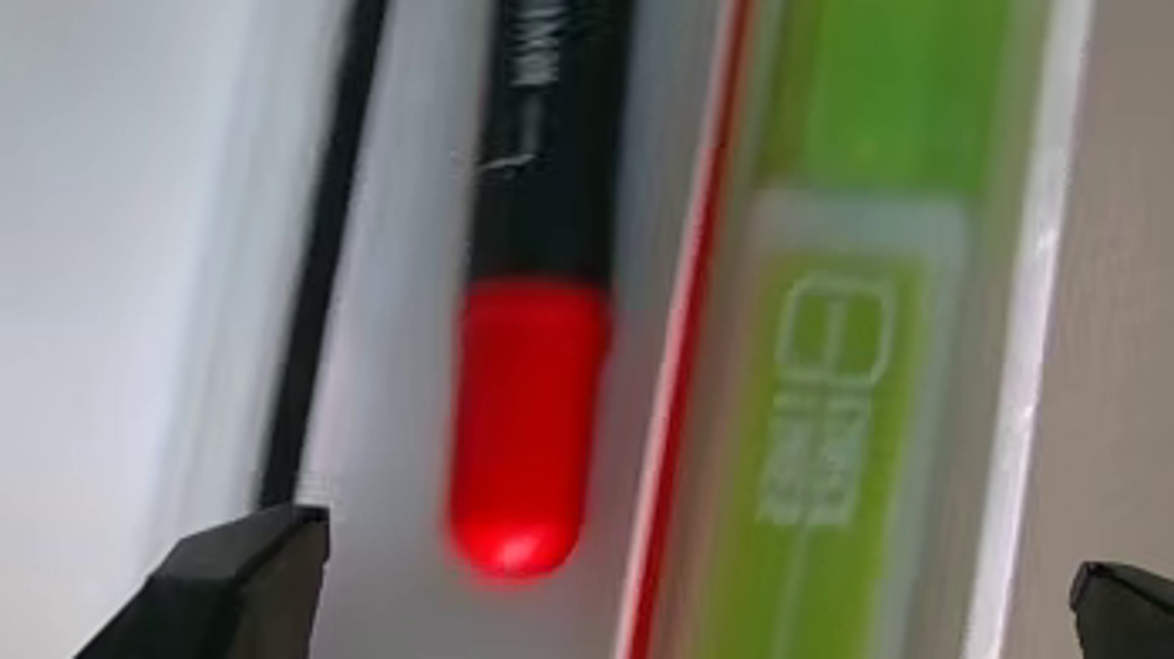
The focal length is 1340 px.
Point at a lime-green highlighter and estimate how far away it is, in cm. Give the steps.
Location: (839, 280)
Edges: (698, 382), (944, 419)
Span in pixels = sqrt((944 - 698)^2 + (419 - 382)^2) = 249 px
Physical span: about 2.8 cm
Depth = focal length * physical span / span in pixels = 1340 * 2.8 / 249 = 15.1 cm
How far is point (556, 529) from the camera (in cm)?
15.5
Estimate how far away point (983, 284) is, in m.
0.14
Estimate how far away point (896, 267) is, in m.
0.15
